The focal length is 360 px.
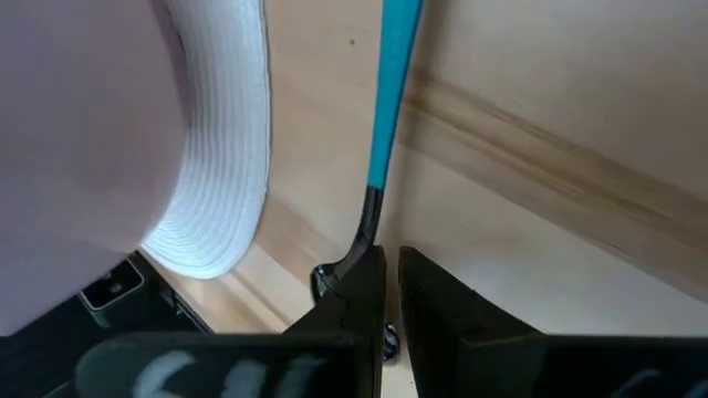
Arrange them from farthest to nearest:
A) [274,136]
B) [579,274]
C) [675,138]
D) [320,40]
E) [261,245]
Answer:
[261,245] → [274,136] → [320,40] → [579,274] → [675,138]

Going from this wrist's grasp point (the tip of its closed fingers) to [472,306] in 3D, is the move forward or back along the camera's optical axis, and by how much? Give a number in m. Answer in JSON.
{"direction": "back", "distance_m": 0.041}

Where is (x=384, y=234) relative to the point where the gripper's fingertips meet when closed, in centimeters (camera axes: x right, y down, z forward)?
(-0.3, -0.7, 1.4)

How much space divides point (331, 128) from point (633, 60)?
0.263 feet

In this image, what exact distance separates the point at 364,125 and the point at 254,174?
0.068m

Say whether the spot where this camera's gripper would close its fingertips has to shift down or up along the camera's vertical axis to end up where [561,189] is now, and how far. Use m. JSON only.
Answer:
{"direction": "up", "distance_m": 0.021}

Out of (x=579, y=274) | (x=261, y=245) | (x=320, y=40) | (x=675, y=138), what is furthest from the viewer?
(x=261, y=245)

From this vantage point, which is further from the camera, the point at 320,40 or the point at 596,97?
the point at 320,40

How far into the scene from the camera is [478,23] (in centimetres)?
7.9

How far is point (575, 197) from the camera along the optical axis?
0.260 ft

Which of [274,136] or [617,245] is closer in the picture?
[617,245]

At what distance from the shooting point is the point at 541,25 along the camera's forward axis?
7.2 centimetres

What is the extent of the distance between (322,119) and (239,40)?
42 millimetres

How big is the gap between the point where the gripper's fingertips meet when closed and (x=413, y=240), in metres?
0.011

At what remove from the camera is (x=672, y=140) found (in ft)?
0.216

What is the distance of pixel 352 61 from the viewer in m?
0.103

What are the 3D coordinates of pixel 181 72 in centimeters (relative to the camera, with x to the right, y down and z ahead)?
(-6.8, -4.9, 13.6)

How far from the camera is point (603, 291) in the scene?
84 mm

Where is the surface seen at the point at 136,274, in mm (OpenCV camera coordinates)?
(-211, 68, 334)

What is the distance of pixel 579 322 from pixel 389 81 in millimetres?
78

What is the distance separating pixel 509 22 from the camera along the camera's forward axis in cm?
7.6

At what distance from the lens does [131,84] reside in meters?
0.107

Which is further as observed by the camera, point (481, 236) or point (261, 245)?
point (261, 245)

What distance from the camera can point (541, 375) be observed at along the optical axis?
1.42 inches

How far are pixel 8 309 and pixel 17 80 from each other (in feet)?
0.197

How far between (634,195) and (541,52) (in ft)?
0.113

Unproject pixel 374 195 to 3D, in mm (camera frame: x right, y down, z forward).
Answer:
(4, -2, 109)
